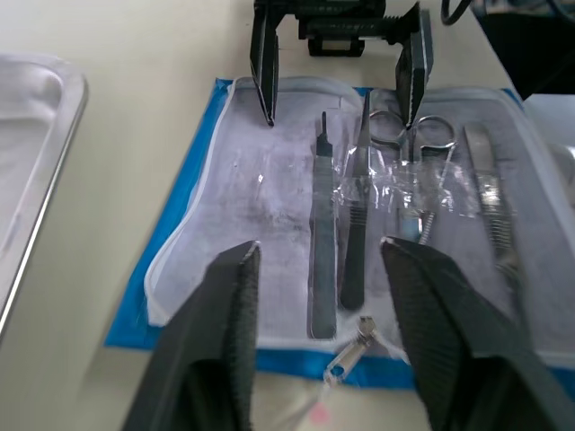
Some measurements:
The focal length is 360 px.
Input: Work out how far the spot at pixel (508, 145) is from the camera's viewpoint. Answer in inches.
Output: 7.7 inches, roughly.
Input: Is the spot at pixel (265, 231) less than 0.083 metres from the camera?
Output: No
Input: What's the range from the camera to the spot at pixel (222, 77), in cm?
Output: I'd estimate 24.6 centimetres.
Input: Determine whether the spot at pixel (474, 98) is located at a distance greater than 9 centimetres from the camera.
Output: Yes
